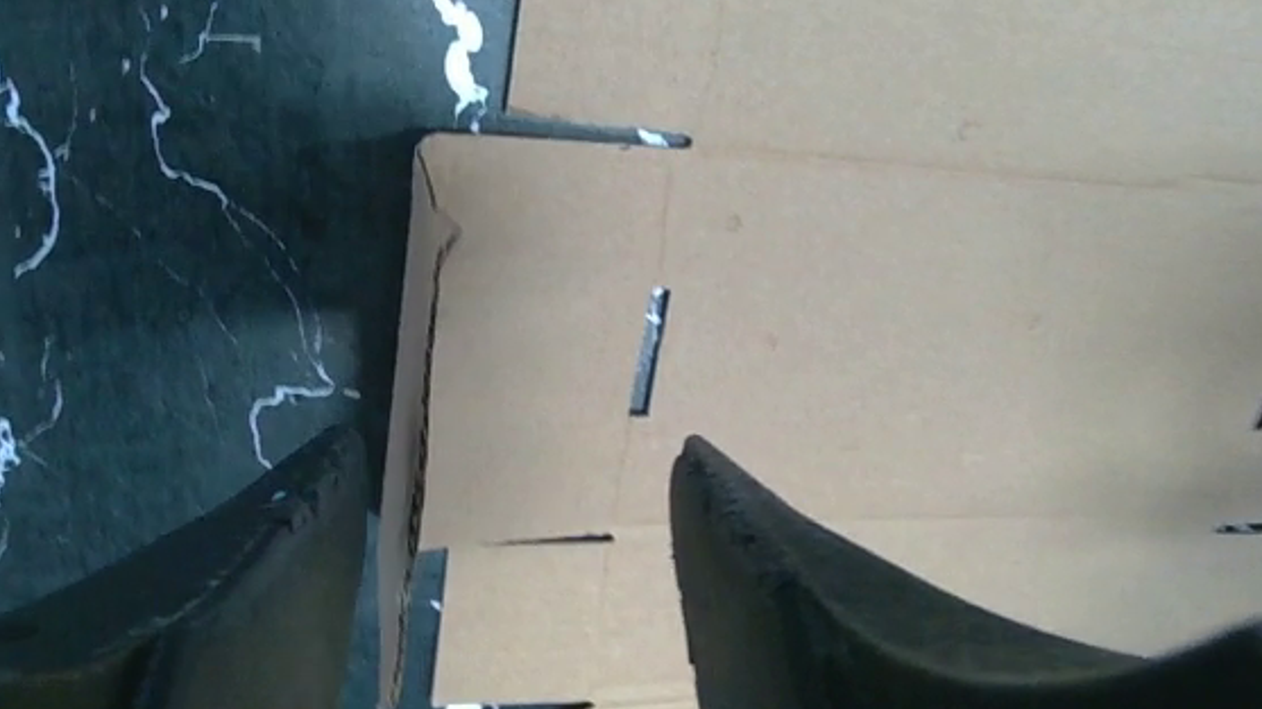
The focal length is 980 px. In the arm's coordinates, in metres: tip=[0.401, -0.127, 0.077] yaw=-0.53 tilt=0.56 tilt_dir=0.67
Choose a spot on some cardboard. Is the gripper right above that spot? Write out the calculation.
Cardboard: pixel (1059, 338)
Where the gripper would land: (456, 322)
Gap right in the image ≈ 0.147 m
Gap up in the image ≈ -0.015 m
Image right, in the arm's axes = (cos(yaw), sin(yaw)) = (cos(-0.53), sin(-0.53)) = (0.863, -0.506)
Image up, in the arm's axes = (-sin(yaw), cos(yaw)) = (0.506, 0.863)
Move = gap right · image right + gap up · image up = 0.147 · (0.863, -0.506) + (-0.015) · (0.506, 0.863) = (0.119, -0.087) m
Target = tip + move = (0.401, -0.127) + (0.119, -0.087) = (0.520, -0.214) m
Distance to move = √(0.119² + (-0.087)²) = 0.147 m
Lined up (within 0.02 m)? 0.147 ≥ 0.02, so no
